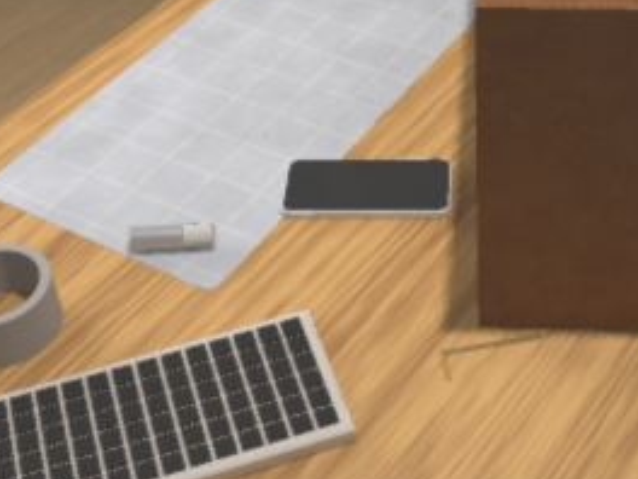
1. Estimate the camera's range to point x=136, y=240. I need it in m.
Depth: 1.143 metres.
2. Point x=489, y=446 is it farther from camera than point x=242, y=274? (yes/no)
no
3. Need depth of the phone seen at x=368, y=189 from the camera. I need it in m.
Depth: 1.176 metres.
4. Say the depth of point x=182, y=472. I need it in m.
Depth: 0.967 metres.
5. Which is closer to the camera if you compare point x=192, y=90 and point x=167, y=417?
That would be point x=167, y=417.
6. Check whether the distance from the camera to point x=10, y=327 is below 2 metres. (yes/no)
yes
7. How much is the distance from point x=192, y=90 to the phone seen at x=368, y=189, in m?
About 0.242 metres apart.
